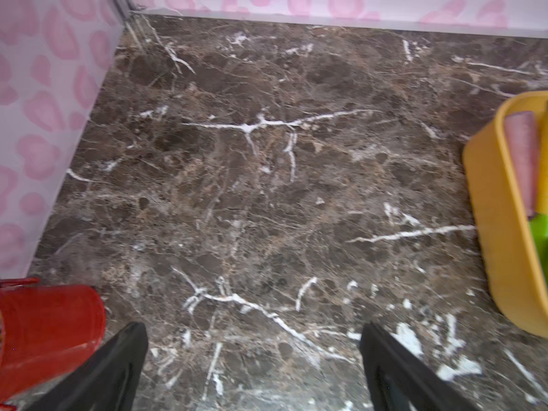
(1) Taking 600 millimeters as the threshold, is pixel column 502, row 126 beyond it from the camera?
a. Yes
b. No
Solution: b
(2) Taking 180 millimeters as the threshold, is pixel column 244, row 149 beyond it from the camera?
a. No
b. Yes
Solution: b
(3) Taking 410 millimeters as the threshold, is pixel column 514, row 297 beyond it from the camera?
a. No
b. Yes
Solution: a
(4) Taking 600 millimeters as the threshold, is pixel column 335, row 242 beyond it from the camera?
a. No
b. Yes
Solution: a
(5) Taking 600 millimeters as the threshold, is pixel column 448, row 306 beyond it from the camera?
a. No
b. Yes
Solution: a
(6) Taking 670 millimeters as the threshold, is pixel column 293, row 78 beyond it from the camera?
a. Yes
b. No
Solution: b
